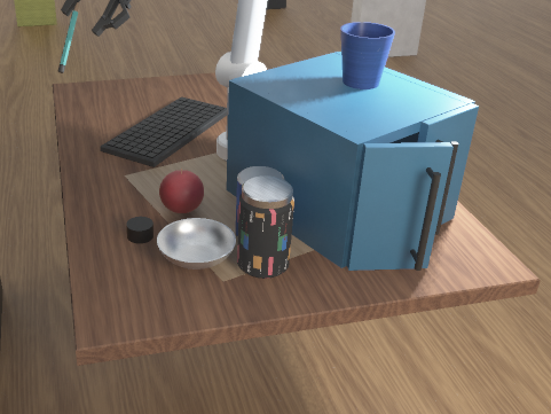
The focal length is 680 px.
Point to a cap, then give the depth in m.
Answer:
(140, 229), 1.074 m

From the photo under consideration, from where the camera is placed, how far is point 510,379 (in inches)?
69.29

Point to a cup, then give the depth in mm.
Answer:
(364, 53), 1089 mm

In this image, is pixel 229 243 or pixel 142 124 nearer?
pixel 229 243

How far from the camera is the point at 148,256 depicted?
1.057m

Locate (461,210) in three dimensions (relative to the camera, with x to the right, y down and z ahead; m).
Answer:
(0.325, 0.006, 1.233)

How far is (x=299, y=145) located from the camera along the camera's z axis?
104.8 cm

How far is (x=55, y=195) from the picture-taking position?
2.366m

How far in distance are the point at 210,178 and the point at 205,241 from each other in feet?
0.715

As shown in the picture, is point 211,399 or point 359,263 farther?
point 211,399

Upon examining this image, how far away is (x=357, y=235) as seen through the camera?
102.2 centimetres

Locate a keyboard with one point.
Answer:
(165,131)

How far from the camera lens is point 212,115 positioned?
4.867 feet

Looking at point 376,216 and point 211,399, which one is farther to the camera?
point 211,399

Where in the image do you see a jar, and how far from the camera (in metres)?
[265,226], 0.973 metres

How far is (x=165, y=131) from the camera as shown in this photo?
1.403m

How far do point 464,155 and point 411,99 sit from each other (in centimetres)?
12.7

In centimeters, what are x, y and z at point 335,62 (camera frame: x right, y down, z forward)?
(10.6, -25.9, 123.5)

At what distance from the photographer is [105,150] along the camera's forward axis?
1.336 metres

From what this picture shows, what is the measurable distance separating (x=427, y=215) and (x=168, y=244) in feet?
1.285

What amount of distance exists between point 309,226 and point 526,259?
134.2 cm
